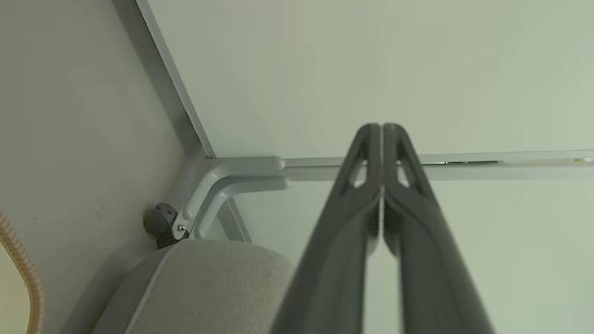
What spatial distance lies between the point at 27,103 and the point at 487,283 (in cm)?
118.4

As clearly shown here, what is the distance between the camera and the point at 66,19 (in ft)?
2.127

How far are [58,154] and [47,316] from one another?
0.754 ft

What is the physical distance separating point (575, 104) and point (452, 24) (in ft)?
1.020

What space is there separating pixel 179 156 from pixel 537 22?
2.590 feet

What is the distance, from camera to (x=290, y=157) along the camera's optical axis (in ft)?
3.054

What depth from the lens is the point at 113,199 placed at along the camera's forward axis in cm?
77.0

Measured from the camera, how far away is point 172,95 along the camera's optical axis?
0.932 m

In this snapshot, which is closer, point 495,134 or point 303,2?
point 303,2

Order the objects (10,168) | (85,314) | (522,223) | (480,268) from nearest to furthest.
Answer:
(10,168), (85,314), (522,223), (480,268)

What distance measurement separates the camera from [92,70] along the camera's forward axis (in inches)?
27.78

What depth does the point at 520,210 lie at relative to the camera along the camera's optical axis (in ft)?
3.030

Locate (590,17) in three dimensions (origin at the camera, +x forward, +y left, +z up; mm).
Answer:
(562, -481, 242)

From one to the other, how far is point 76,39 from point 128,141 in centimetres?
20.4

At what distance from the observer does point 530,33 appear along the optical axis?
60.7 centimetres

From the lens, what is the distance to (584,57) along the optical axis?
2.016ft

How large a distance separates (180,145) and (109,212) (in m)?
0.245

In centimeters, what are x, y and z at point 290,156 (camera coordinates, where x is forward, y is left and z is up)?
(92.7, 1.2, 2.3)

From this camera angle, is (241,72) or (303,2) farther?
(241,72)

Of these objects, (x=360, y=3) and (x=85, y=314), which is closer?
(x=360, y=3)

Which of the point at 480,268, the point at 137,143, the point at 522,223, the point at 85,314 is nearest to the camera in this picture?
the point at 85,314

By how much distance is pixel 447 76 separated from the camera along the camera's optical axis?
70.2cm

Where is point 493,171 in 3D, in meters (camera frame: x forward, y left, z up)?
(0.850, -0.440, -0.015)
